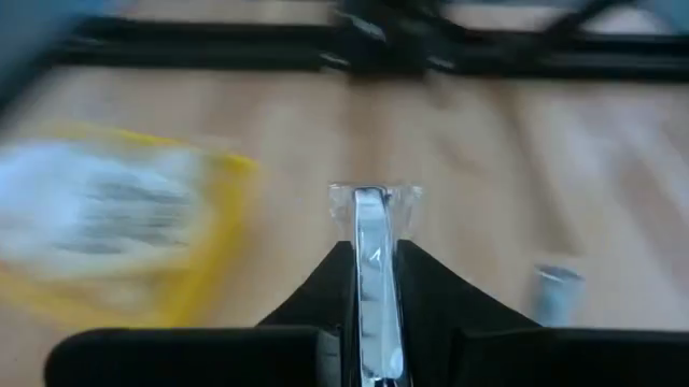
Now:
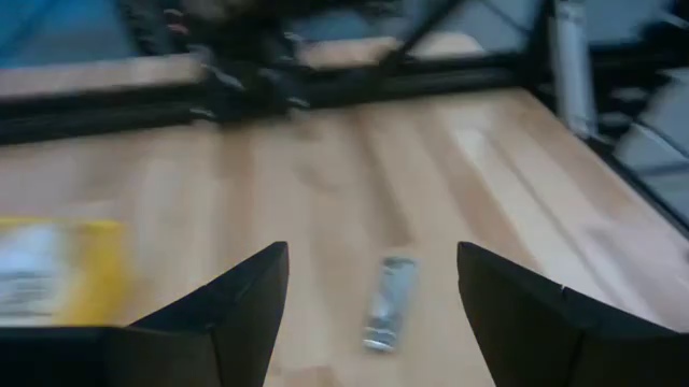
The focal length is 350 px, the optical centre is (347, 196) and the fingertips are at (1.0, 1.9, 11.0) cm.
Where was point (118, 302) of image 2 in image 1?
[240, 244]
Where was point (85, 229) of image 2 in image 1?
[221, 161]
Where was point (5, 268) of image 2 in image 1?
[146, 187]
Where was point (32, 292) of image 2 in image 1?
[167, 219]
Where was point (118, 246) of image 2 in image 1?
[248, 186]
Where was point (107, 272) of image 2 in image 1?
[237, 212]
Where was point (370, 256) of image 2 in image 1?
[521, 258]
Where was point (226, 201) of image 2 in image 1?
[352, 158]
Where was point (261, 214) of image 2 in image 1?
[389, 181]
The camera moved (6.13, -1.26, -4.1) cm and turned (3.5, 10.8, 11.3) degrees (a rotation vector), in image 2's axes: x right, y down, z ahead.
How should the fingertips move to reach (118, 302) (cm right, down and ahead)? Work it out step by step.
In image 1: (240, 244)
Lens distortion: small
With the camera's turn undone = (240, 244) rotated by (-3.5, -10.8, -11.3) degrees = (176, 299)
Disparity in x = 176 - 118 = 58 px
Pixels from centre = 176 - 347 = -171 px
Depth = (focal length * move right - pixels from centre * move ahead) / disparity = (350 * 6.13 - (-171) * (-4.1)) / 58 = (2145.5 - 701.1) / 58 = 1444.4 / 58 = 24.9 cm
Right of the camera ~ -16.4 cm
Down from the camera ~ 7.7 cm
From the fingertips = (right, down, depth) - fingertips = (-16.4, 7.7, 24.9) - (1.0, 1.9, 11.0) = (-17.4, 5.8, 13.9) cm
Would the fingertips close on that exact spot? no
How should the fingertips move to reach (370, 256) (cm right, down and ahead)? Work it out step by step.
In image 1: (521, 258)
Lens distortion: small
With the camera's turn undone = (521, 258) rotated by (-3.5, -10.8, -11.3) degrees = (456, 248)
Disparity in x = 456 - 370 = 86 px
Pixels from centre = 456 - 347 = 109 px
Depth = (focal length * move right - pixels from centre * move ahead) / disparity = (350 * 6.13 - 109 * (-4.1)) / 86 = (2145.5 - (-446.9)) / 86 = 2592.4 / 86 = 30.1 cm
Right of the camera = (x - centre x) * depth / focal length = (370 - 347) * 30.1 / 350 = 2.0 cm
Down from the camera = (y - centre y) * depth / focal length = (256 - 196) * 30.1 / 350 = 5.2 cm
From the fingertips = (right, down, depth) - fingertips = (2.0, 5.2, 30.1) - (1.0, 1.9, 11.0) = (1.0, 3.3, 19.1) cm
Would the fingertips close on that exact spot? no
